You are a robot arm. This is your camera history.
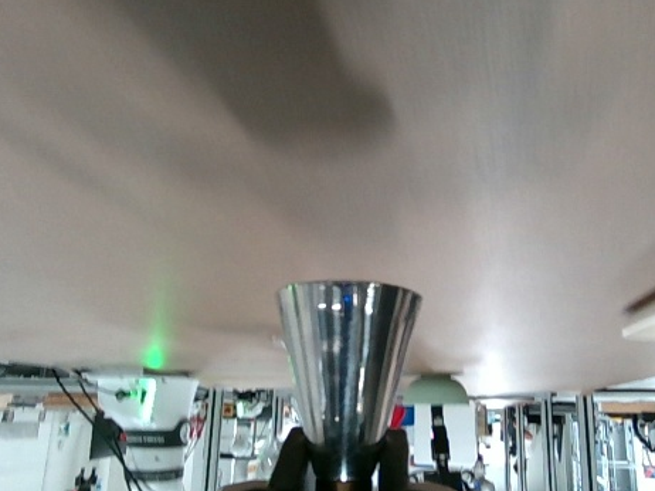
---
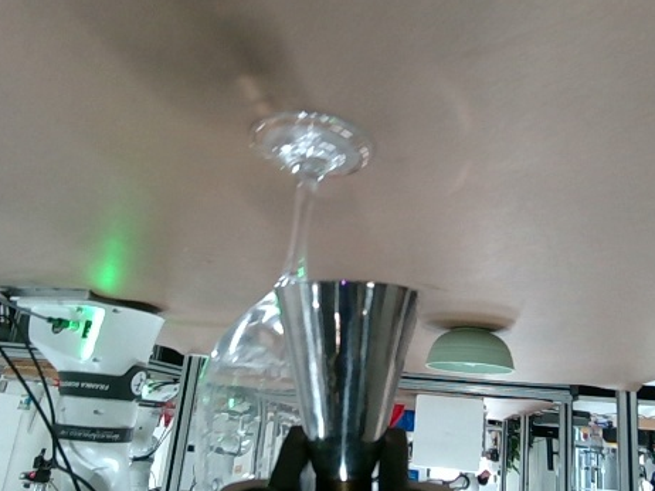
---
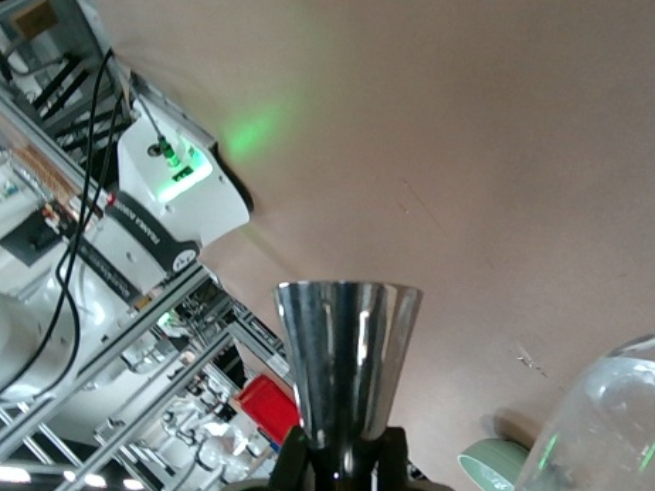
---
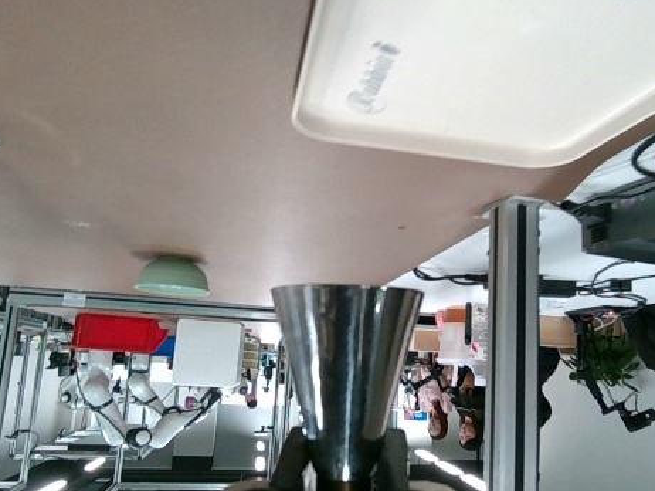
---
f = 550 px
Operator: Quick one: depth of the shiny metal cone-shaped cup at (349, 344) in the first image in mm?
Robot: 139
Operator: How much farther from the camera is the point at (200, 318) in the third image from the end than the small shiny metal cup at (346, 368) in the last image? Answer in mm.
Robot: 826
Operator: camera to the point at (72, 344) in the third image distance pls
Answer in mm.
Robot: 680
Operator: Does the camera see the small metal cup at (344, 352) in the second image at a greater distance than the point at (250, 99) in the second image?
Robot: no
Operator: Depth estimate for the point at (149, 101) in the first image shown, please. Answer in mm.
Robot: 140
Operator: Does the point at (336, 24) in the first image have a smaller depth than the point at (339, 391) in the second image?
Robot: yes
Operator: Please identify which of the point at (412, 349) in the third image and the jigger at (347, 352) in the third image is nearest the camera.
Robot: jigger at (347, 352) in the third image
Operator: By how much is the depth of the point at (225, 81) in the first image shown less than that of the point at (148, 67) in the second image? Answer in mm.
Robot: 142
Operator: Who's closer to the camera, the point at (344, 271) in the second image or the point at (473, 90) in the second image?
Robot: point at (473, 90) in the second image
